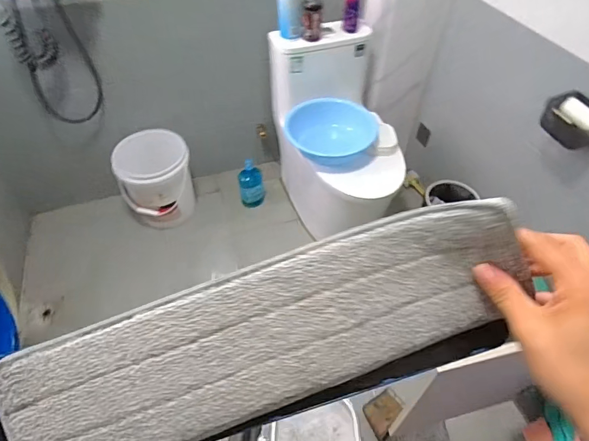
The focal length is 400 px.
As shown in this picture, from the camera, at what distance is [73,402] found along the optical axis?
0.289 meters

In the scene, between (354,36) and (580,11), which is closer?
(580,11)

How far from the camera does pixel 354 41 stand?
1418 mm

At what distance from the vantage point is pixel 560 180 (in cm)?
122.2

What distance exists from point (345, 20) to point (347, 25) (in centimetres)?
2.1

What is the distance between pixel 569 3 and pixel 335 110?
2.292ft

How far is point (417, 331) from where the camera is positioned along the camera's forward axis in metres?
0.313

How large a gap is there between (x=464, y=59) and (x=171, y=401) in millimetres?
1474

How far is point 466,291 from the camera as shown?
312 mm

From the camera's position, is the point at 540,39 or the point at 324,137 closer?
the point at 540,39

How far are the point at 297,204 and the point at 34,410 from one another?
4.620ft

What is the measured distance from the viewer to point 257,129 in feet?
5.651

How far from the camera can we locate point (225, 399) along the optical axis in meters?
0.296

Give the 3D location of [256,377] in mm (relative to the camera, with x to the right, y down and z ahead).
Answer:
(-29, 119, 300)

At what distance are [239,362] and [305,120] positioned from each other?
1.162m

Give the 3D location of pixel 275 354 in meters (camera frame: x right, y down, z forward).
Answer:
(-0.015, 0.102, 0.302)

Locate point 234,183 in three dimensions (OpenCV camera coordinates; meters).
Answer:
(-0.266, -0.165, 1.753)

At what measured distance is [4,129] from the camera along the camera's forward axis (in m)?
1.324

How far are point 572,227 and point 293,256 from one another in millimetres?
1264

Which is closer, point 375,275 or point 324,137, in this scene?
point 375,275

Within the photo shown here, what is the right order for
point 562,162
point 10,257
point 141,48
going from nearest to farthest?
point 562,162 → point 141,48 → point 10,257

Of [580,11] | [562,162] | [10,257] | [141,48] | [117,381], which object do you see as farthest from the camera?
[10,257]

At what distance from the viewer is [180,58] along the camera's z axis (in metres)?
1.450
